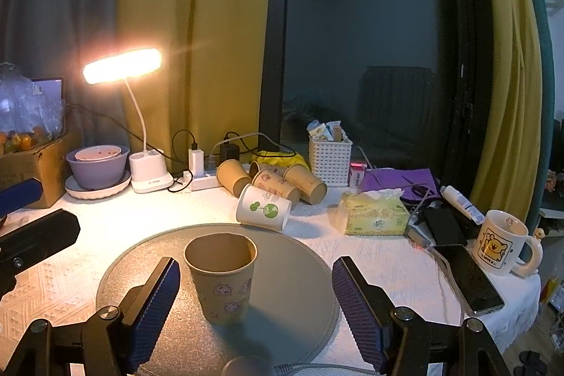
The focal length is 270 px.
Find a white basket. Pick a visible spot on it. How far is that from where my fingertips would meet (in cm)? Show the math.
Where the fingertips would meet: pixel (258, 262), depth ≈ 12.9 cm
White basket: pixel (329, 157), depth ≈ 62.2 cm
Forward = object depth - fingertip depth = 62.2 - 12.9 = 49.3 cm
Right of the fingertips ≈ 17.7 cm
Down from the fingertips ≈ -11.3 cm
Total distance = sqrt(forward^2 + right^2 + down^2) = sqrt(49.3^2 + 17.7^2 + (-11.3)^2) = 53.6 cm
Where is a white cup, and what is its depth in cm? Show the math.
Pixel: (260, 208)
Edges: (238, 201), (288, 216)
Apparent span = sqrt((288 - 238)^2 + (216 - 201)^2) = 52 px
Actual span ≈ 8.7 cm
Distance from the camera = focal length * actual span / apparent span = 270 * 8.7 / 52 = 45.2 cm
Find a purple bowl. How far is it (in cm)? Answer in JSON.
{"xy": [93, 175], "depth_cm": 50.8}
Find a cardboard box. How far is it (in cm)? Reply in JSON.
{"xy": [43, 163], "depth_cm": 42.4}
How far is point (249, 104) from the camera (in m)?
0.634
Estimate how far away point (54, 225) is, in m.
0.096
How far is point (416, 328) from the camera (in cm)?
6.1
